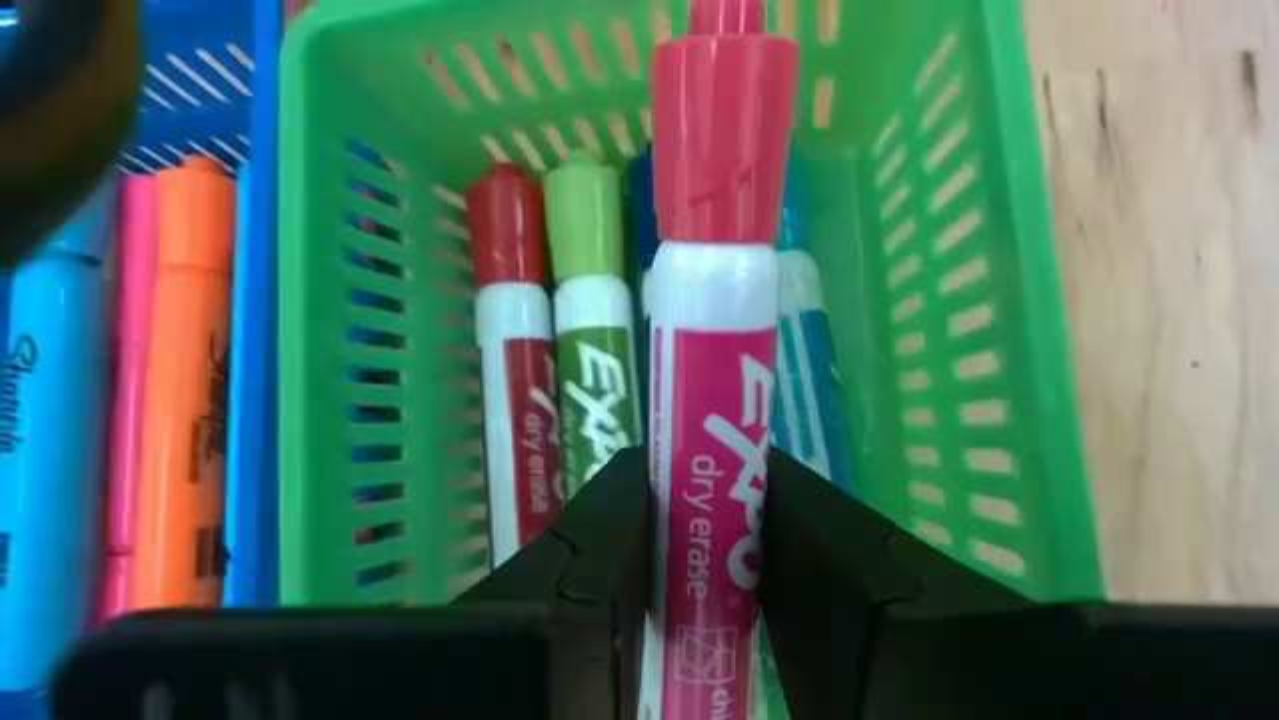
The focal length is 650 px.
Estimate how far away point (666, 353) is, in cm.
8.2
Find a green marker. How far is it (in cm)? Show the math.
Location: (602, 427)
Edge pixels: (555, 325), (633, 319)
Apparent size = √((633 − 555)² + (325 − 319)²) = 78 px
Real size ≈ 1.6 cm
Distance = focal length × real size ÷ apparent size = 650 × 1.6 ÷ 78 = 13.3 cm
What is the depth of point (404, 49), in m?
0.11
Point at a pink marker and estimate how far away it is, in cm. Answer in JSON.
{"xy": [726, 69], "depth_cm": 7.3}
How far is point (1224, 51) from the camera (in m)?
0.13
